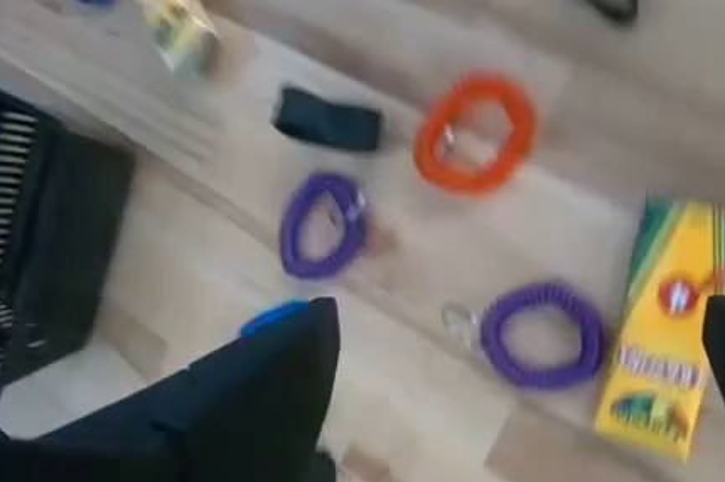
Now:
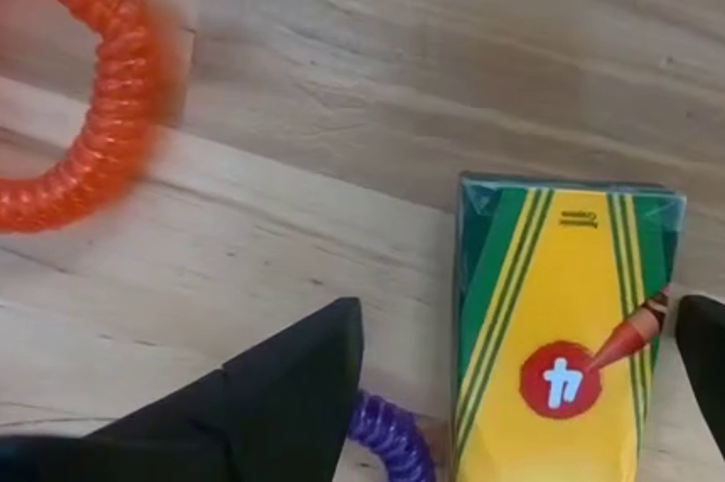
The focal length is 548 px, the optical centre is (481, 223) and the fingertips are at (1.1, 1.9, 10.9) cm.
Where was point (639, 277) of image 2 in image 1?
[723, 252]
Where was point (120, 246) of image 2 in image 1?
[490, 207]
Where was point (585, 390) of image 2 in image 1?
[688, 305]
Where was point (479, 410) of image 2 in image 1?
[636, 306]
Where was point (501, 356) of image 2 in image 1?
[650, 281]
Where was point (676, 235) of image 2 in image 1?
out of view
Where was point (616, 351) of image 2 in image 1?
[705, 288]
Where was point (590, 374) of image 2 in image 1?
[692, 298]
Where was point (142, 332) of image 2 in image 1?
[486, 248]
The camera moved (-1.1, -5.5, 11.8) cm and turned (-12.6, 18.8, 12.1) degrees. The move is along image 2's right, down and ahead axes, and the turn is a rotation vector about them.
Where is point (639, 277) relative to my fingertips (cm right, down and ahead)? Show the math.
Match in image 1: (723, 252)
Lens distortion: small
With the camera's turn undone = (723, 252) rotated by (12.6, -18.8, -12.1) degrees = (521, 103)
Shift in y = 103 - 277 = -174 px
Pixels from centre = 103 - 223 = -120 px
Depth = (focal length * move down - pixels from centre * move ahead) / shift = (548 * (-5.5) - (-120) * 11.8) / (-174) = (-3014 - (-1416)) / (-174) = -1598 / (-174) = 9.2 cm
Right of the camera = (x - centre x) * depth / focal length = (639 - 481) * 9.2 / 548 = 2.7 cm
Down from the camera = (y - centre y) * depth / focal length = (277 - 223) * 9.2 / 548 = 0.9 cm
From the fingertips = (right, down, depth) - fingertips = (2.7, 0.9, 9.2) - (1.1, 1.9, 10.9) = (1.6, -1.0, -1.7) cm
Would the fingertips close on that exact spot? maybe
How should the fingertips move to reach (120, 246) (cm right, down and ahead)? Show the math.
Match in image 1: (490, 207)
Lens distortion: small
With the camera's turn undone = (490, 207) rotated by (12.6, -18.8, -12.1) degrees = (285, 98)
Shift in x = 285 - 120 = 165 px
Pixels from centre = 285 - 481 = -196 px
Depth = (focal length * move right - pixels from centre * move ahead) / shift = (548 * (-1.1) - (-196) * 11.8) / 165 = (-602.8 - (-2312.8)) / 165 = 1710 / 165 = 10.4 cm
Right of the camera = (x - centre x) * depth / focal length = (120 - 481) * 10.4 / 548 = -6.9 cm
Down from the camera = (y - centre y) * depth / focal length = (246 - 223) * 10.4 / 548 = 0.4 cm
From the fingertips = (right, down, depth) - fingertips = (-6.9, 0.4, 10.4) - (1.1, 1.9, 10.9) = (-8.0, -1.5, -0.5) cm
Would the fingertips close on that exact spot? no
